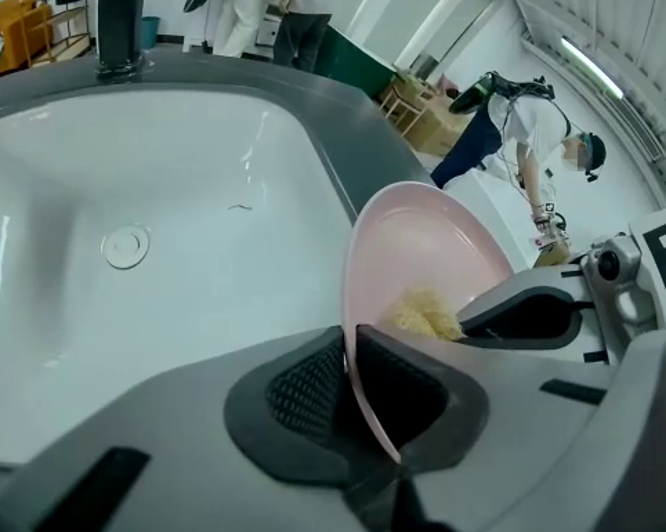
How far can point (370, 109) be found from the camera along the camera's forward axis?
0.28 meters

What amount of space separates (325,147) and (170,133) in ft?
0.51

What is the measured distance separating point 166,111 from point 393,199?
231 millimetres

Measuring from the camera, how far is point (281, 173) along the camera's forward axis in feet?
0.60

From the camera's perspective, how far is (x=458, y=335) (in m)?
0.13

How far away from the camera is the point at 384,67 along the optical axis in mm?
1639

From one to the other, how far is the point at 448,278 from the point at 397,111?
282.9 cm

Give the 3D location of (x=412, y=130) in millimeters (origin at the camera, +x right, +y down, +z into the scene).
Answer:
(965, -1611, 2048)

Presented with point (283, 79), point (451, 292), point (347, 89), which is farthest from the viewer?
point (347, 89)

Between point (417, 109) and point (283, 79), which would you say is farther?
point (417, 109)

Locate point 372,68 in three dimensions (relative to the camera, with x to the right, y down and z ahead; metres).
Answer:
(0.419, -2.151, 1.615)

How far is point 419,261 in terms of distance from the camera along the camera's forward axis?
162 mm

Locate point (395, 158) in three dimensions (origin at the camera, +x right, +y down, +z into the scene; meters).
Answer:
(0.087, -0.147, 0.252)

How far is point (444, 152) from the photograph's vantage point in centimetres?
230.6

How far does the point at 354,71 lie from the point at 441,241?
2.47 m

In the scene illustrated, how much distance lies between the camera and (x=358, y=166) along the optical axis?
0.686ft

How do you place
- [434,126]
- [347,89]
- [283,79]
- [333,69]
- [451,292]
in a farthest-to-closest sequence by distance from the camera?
[434,126] > [333,69] > [347,89] > [283,79] > [451,292]

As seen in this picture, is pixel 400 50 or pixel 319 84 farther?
pixel 400 50

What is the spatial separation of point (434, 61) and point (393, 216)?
4197 millimetres

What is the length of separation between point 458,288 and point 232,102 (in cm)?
30.0

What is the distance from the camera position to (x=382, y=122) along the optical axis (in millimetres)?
281

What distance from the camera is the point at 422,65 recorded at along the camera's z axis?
7.354ft
